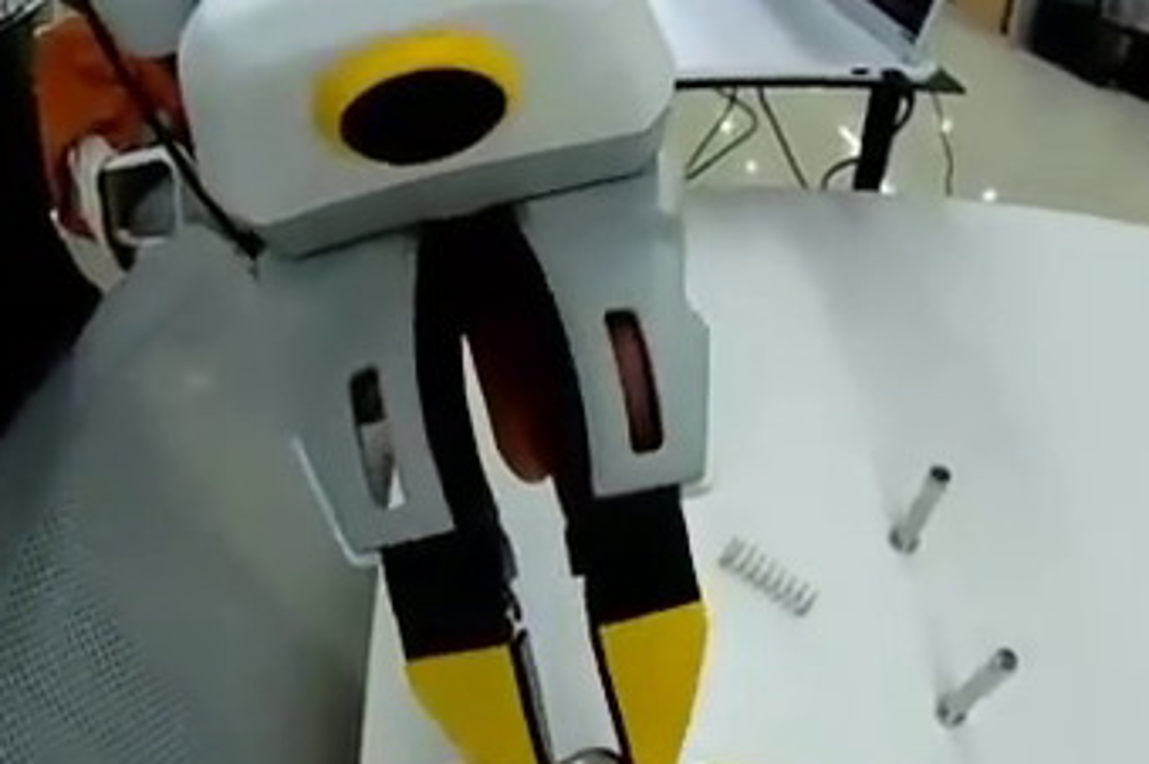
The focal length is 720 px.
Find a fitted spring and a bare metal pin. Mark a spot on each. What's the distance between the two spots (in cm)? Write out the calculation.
Fitted spring: pixel (741, 559), depth ≈ 33.6 cm
Bare metal pin: pixel (951, 711), depth ≈ 27.5 cm
Gap across the image ≈ 10.9 cm
Depth gap = 33.6 - 27.5 = 6.1 cm
Distance = √(gap across the image² + depth gap²) = √(10.9² + 6.1²) = 12.5 cm
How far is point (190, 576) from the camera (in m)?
0.28
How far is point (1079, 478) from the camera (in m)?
0.36
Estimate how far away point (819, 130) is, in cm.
235.0
